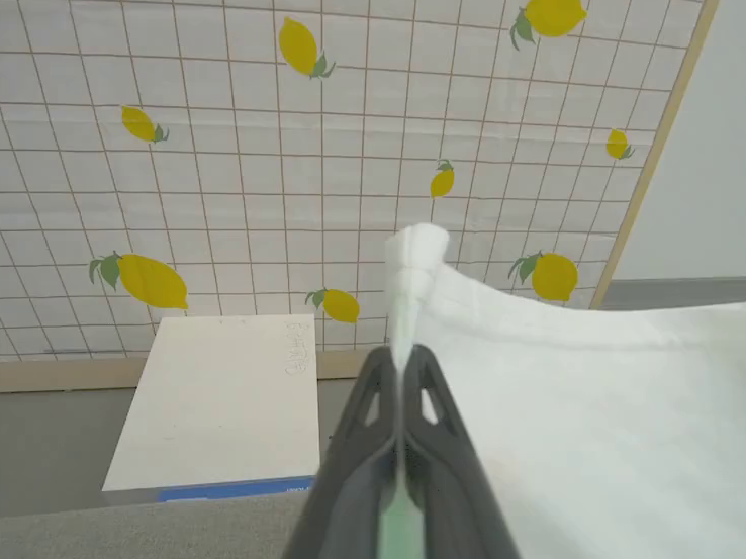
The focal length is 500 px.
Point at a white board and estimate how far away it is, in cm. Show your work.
Location: (220, 425)
Endpoints: (131, 405), (315, 397)
Size in pixels = √((315 - 131)² + (405 - 397)²) = 184 px
Actual size ≈ 21.8 cm
Depth = focal length · actual size / size in pixels = 500 · 21.8 / 184 = 59.2 cm
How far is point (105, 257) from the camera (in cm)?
63.8
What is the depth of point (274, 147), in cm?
58.7
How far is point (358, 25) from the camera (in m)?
0.52
